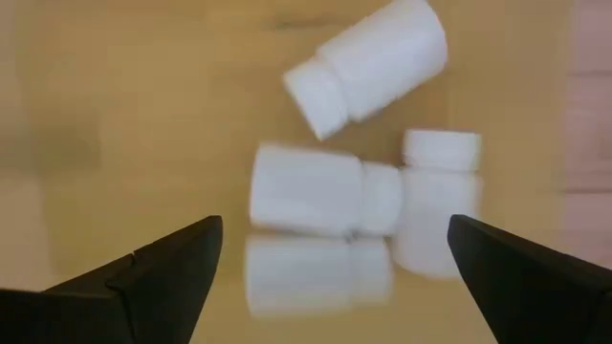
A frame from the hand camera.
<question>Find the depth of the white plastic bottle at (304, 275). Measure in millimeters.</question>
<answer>147 millimeters.</answer>
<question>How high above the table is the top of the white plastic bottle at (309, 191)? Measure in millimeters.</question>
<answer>40 millimeters.</answer>
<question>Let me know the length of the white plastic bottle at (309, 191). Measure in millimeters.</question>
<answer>72 millimeters.</answer>
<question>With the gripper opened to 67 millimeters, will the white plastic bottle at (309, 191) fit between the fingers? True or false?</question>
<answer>True.</answer>
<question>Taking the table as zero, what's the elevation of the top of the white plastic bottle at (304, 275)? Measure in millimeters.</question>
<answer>40 millimeters.</answer>
